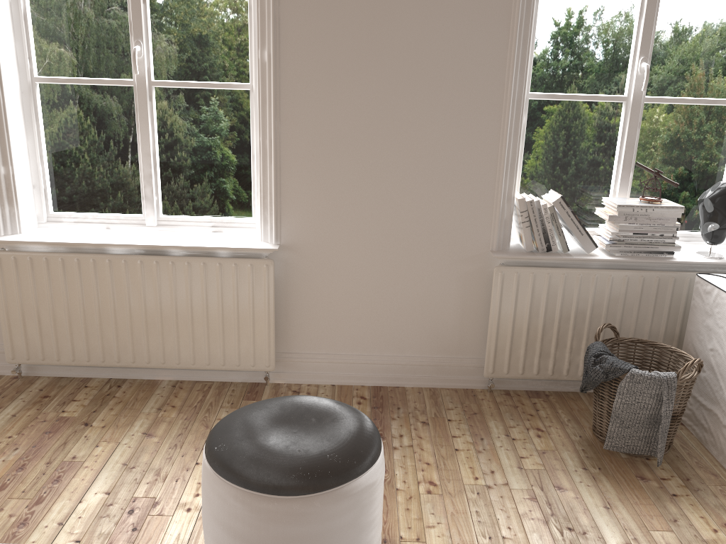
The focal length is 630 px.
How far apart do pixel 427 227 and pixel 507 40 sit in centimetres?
82

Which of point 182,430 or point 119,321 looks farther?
point 119,321

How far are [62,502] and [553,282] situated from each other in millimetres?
2064

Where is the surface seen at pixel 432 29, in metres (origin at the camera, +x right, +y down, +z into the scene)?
(0.28, -0.97, 2.51)

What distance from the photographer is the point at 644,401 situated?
2.33m

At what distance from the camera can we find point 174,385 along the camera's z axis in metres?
2.88

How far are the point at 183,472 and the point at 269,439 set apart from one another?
2.36 ft

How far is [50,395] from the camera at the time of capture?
2758 mm

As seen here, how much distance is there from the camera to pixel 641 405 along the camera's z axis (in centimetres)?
233

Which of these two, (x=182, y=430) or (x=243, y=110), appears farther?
(x=243, y=110)

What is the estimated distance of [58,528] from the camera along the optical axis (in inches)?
77.1

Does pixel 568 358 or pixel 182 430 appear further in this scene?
pixel 568 358

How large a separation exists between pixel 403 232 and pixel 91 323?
4.73 feet

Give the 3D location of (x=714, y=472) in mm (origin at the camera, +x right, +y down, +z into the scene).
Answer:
(1316, 753, 2355)

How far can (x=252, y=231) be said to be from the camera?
2929mm

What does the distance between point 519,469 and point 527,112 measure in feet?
4.99

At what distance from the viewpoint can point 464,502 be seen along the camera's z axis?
2141 millimetres

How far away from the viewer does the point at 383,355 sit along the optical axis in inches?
115

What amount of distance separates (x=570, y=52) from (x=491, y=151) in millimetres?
577

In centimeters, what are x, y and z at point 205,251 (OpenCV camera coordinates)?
(-68, -9, 273)

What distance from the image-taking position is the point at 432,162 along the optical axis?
8.74ft
